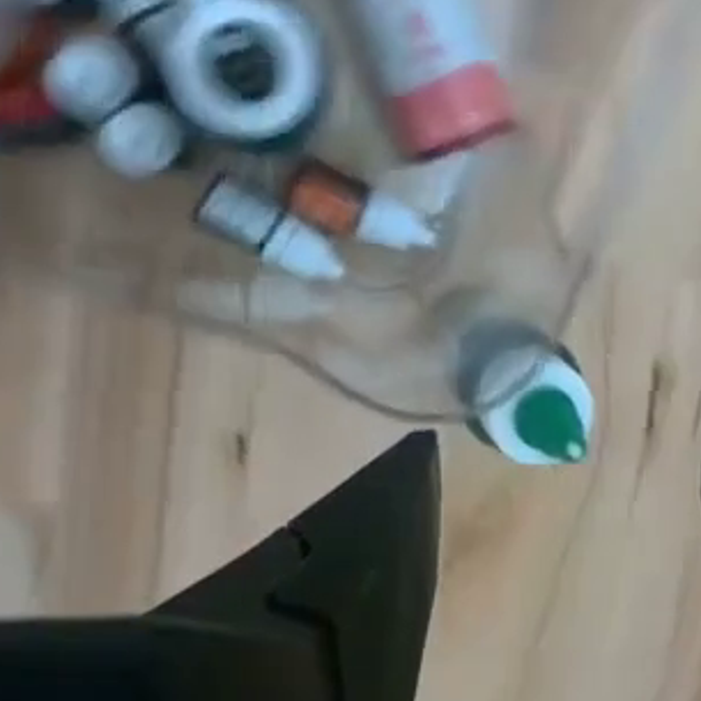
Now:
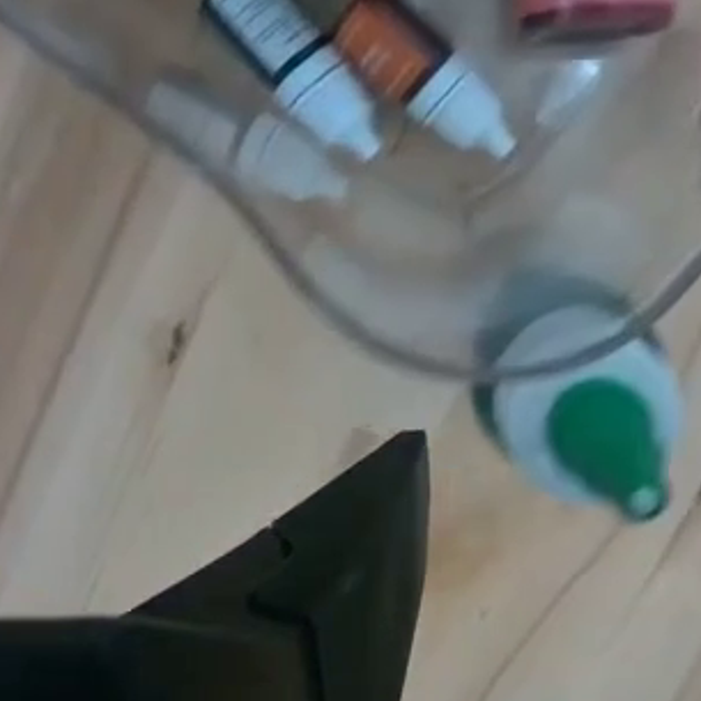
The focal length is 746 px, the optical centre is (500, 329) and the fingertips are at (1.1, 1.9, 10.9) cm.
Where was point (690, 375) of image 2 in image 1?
[612, 353]
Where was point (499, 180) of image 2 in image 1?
[432, 261]
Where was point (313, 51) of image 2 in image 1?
[280, 221]
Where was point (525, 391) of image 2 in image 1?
[498, 412]
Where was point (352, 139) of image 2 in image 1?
[324, 268]
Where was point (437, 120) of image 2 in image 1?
[379, 237]
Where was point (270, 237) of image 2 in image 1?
[286, 353]
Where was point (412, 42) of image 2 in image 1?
[344, 192]
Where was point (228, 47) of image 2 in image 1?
[220, 238]
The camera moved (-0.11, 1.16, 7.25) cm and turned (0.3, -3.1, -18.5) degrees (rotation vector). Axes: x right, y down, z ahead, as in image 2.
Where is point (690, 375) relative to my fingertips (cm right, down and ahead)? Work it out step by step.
Same point in image 1: (612, 353)
Lens distortion: small
Corrected for the turn = (612, 353) rotated by (-0.3, 3.1, 18.5) degrees = (639, 398)
Parallax in x = 639 - 690 = -51 px
Pixels from centre = 639 - 500 = 139 px
Depth = (focal length * move right - pixels from centre * move ahead) / parallax = (746 * (-0.11) - 139 * 7.25) / (-51) = (-82.06 - 1007.75) / (-51) = -1089.81 / (-51) = 21.4 cm
Right of the camera = (x - centre x) * depth / focal length = (690 - 500) * 21.4 / 746 = 5.5 cm
Down from the camera = (y - centre y) * depth / focal length = (375 - 329) * 21.4 / 746 = 1.3 cm
From the fingertips = (right, down, depth) - fingertips = (5.5, 1.3, 21.4) - (1.1, 1.9, 10.9) = (4.4, -0.6, 10.5) cm
Between the fingers? no
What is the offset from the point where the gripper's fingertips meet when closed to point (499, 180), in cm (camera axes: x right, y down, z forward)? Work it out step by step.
Same point in image 1: (432, 261)
Lens distortion: small
Corrected for the turn = (432, 261) rotated by (-0.3, 3.1, 18.5) degrees = (496, 253)
Parallax in y = 253 - 180 = 73 px
Pixels from centre = 253 - 329 = -76 px
Depth = (focal length * move down - pixels from centre * move ahead) / parallax = (746 * 1.16 - (-76) * 7.25) / 73 = (865.36 - (-551)) / 73 = 1416.36 / 73 = 19.4 cm
Right of the camera = (x - centre x) * depth / focal length = (499 - 500) * 19.4 / 746 = 0.0 cm
Down from the camera = (y - centre y) * depth / focal length = (180 - 329) * 19.4 / 746 = -3.9 cm
From the fingertips = (right, down, depth) - fingertips = (0.0, -3.9, 19.4) - (1.1, 1.9, 10.9) = (-1.1, -5.8, 8.5) cm
Between the fingers? no
